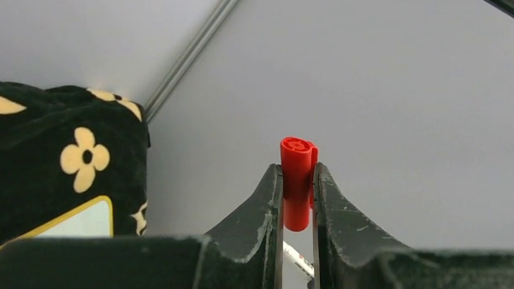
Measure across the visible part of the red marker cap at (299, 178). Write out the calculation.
Real size ≈ 3.5 cm
Edges: (299, 138), (299, 230)
Apparent size = 230 - 138 = 92 px
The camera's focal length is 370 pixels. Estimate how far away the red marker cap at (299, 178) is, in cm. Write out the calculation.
Distance = focal length * real size / apparent size = 370 * 3.5 / 92 = 14.1 cm
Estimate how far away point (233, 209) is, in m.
0.908
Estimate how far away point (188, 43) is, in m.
0.942
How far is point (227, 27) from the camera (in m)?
0.943
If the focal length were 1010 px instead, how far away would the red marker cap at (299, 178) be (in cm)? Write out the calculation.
Distance = focal length * real size / apparent size = 1010 * 3.5 / 92 = 38.4 cm
